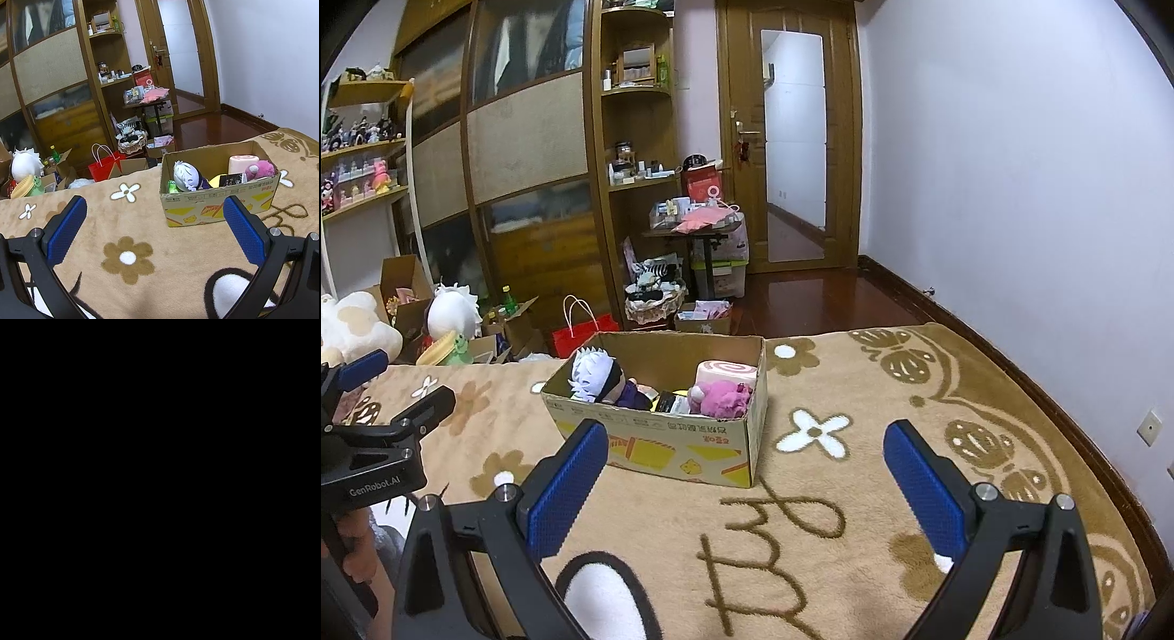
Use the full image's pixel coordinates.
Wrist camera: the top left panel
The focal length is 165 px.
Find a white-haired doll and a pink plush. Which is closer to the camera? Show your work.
White-haired doll: pixel (185, 175), depth ≈ 29.8 cm
Pink plush: pixel (262, 169), depth ≈ 26.4 cm
Compare the depths: 26.4 < 29.8
Answer: pink plush
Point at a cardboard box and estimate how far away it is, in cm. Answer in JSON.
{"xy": [218, 207], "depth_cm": 29.1}
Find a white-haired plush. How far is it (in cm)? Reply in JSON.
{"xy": [24, 162], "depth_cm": 75.2}
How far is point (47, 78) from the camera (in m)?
1.029
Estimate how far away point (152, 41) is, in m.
1.615
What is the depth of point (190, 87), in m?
2.018
